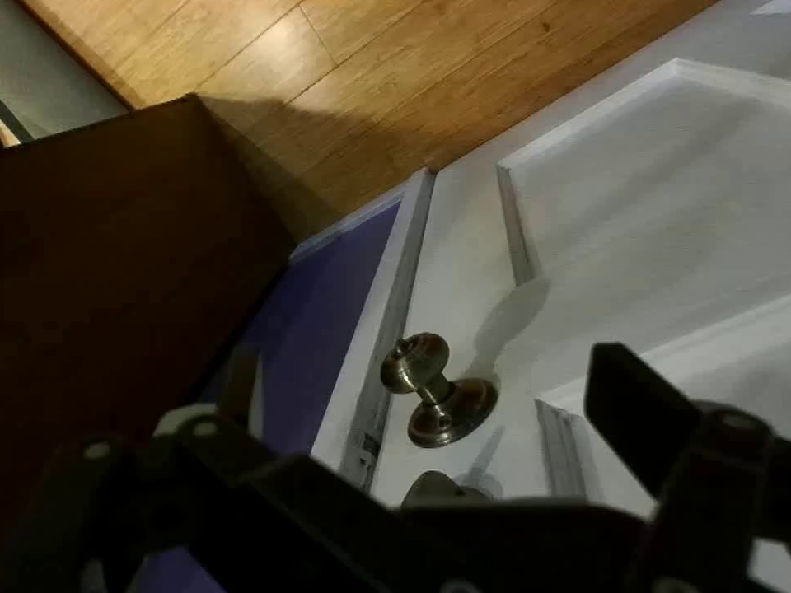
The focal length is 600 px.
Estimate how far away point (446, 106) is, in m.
1.133
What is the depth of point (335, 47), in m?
1.132
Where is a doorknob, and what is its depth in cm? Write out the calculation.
Pixel: (456, 408)
Endpoints: (388, 354), (471, 430)
Size in the image = √((471 − 388)² + (430 − 354)²) = 113 px
Real size ≈ 7.2 cm
Depth = focal length × real size ÷ size in the image = 600 × 7.2 ÷ 113 = 38.2 cm
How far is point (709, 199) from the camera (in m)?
0.471
